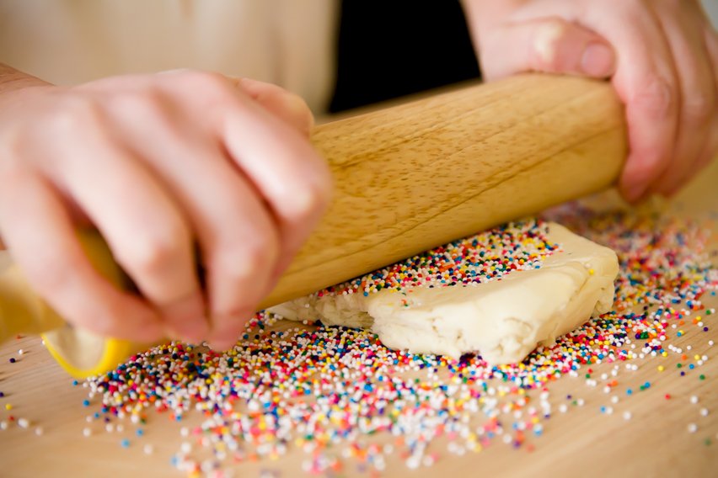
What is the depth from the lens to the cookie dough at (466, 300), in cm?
37.8
